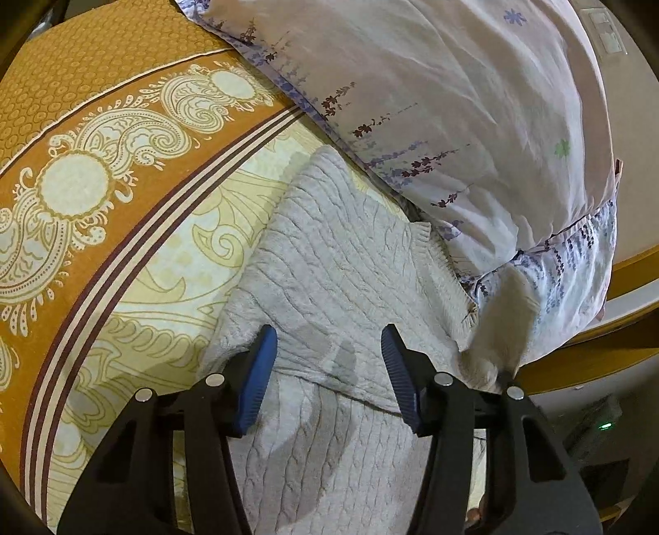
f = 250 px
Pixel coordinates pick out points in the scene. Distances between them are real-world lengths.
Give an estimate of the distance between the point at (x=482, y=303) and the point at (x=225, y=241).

15.3 inches

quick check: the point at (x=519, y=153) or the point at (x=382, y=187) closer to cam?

The point at (x=519, y=153)

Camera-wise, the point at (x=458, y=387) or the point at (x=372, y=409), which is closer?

The point at (x=458, y=387)

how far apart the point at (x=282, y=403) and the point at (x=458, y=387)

3.4 inches

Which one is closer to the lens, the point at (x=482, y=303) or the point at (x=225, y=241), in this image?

The point at (x=225, y=241)

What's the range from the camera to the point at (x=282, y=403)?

4.5 inches

